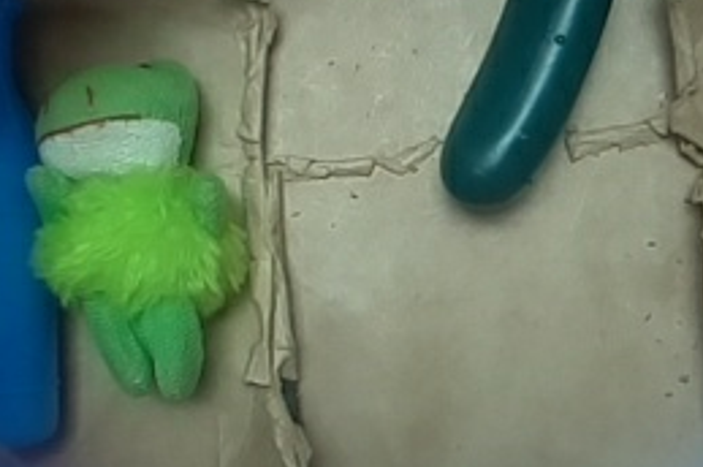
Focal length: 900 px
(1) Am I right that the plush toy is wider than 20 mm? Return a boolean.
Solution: True
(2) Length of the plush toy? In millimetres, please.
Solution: 72 mm
